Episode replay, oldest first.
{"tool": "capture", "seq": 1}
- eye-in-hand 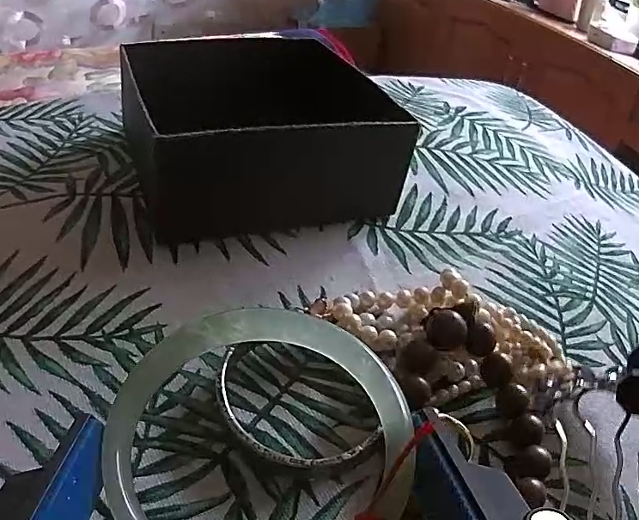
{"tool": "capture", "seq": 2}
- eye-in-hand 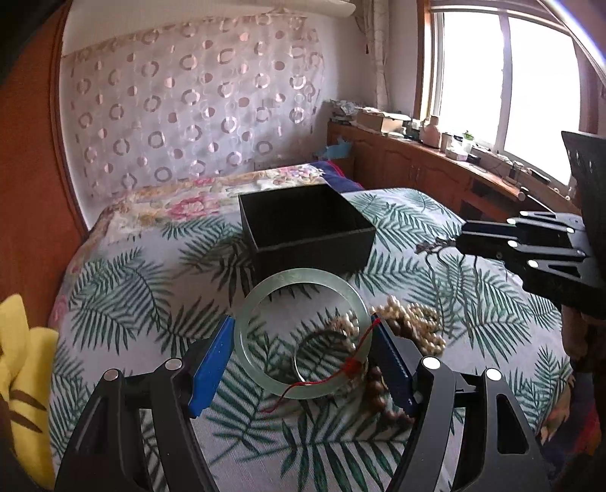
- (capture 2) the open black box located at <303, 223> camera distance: 33.1 centimeters.
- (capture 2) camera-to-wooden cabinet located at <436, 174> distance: 120.2 centimeters.
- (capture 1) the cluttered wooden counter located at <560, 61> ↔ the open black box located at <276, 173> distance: 137.4 centimeters.
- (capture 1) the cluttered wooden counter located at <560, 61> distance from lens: 129.3 centimeters.
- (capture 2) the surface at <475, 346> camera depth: 18.0 centimeters.
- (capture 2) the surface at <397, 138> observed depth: 144.0 centimeters.
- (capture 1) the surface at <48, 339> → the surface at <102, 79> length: 107.8 centimeters.
